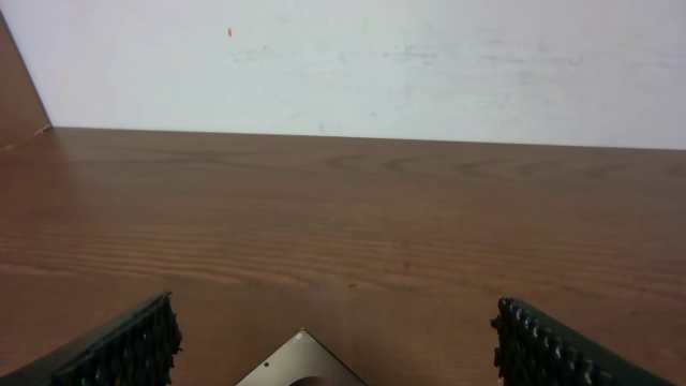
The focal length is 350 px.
> How far is it from the pale wall located at (343, 64) over to pixel (153, 48) (centimeters)? Tell me briefly.
Best guess: 31.0cm.
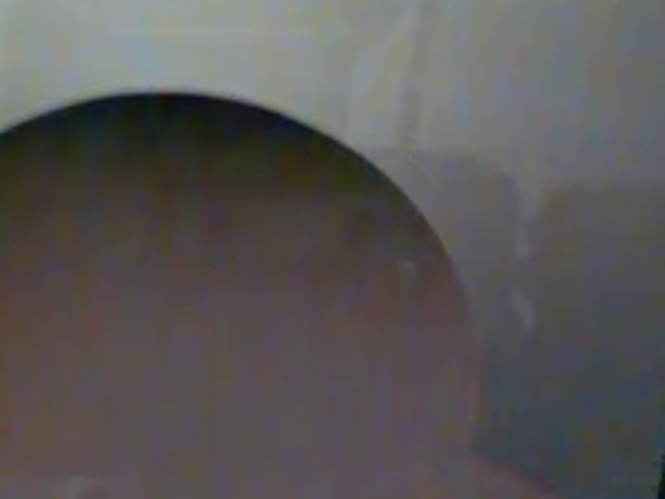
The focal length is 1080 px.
> How far is it from pixel (197, 78) over to the phone located at (154, 347) (centimeters)? Tell me briefly.
Best guess: 2.1cm.
